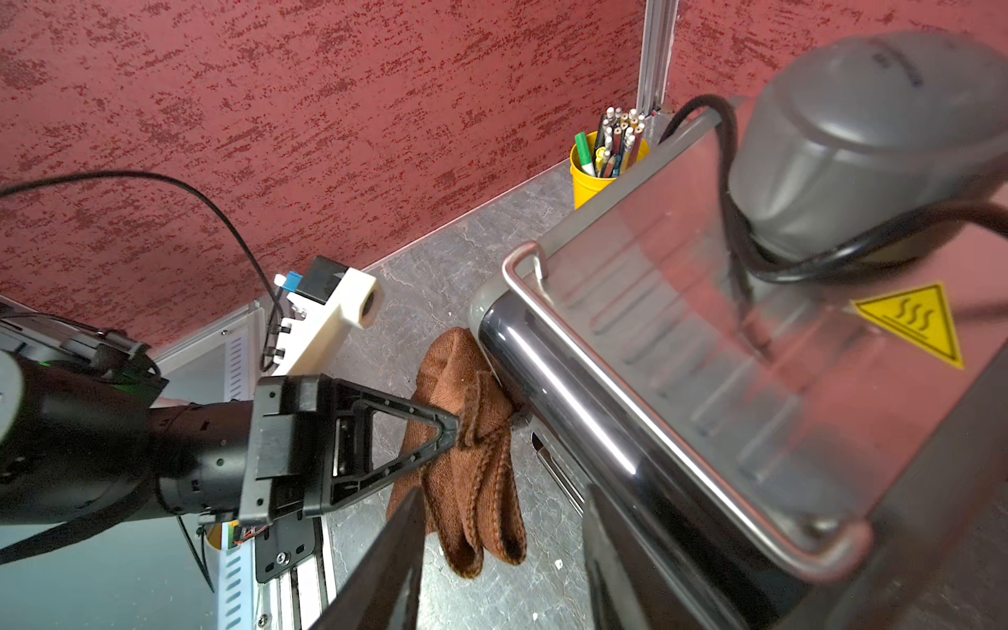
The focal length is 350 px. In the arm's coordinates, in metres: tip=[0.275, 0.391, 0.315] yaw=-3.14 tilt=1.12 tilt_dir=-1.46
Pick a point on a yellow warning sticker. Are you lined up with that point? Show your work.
Yellow warning sticker: pixel (911, 313)
Going straight down, the gripper lands at: (568, 572)
Error right in the picture: about 0.140 m
Error up in the picture: about 0.056 m
Picture right, in the arm's axes = (cos(yaw), sin(yaw)) = (cos(-3.14), sin(-3.14)) = (-1.000, -0.002)
Picture up, in the arm's axes = (-sin(yaw), cos(yaw)) = (0.002, -1.000)
Move = error right * picture right + error up * picture up = 0.140 * (-1.000, -0.002) + 0.056 * (0.002, -1.000) = (-0.140, -0.056) m
Target = tip + move = (0.275, 0.391) + (-0.140, -0.056) = (0.135, 0.335) m
Length of the move = sqrt((-0.140)^2 + (-0.056)^2) = 0.151 m
Lined up (within 0.02 m)? 0.151 >= 0.02, so no
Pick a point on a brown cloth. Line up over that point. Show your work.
Brown cloth: pixel (467, 482)
Going straight down, the gripper lands at: (568, 572)
Error right in the picture: about -0.041 m
Error up in the picture: about 0.031 m
Picture right, in the arm's axes = (cos(yaw), sin(yaw)) = (cos(-3.14), sin(-3.14)) = (-1.000, -0.002)
Picture up, in the arm's axes = (-sin(yaw), cos(yaw)) = (0.002, -1.000)
Move = error right * picture right + error up * picture up = -0.041 * (-1.000, -0.002) + 0.031 * (0.002, -1.000) = (0.041, -0.031) m
Target = tip + move = (0.275, 0.391) + (0.041, -0.031) = (0.316, 0.360) m
Length of the move = sqrt(0.041^2 + (-0.031)^2) = 0.051 m
Already lined up (within 0.02 m)? 0.051 >= 0.02, so no
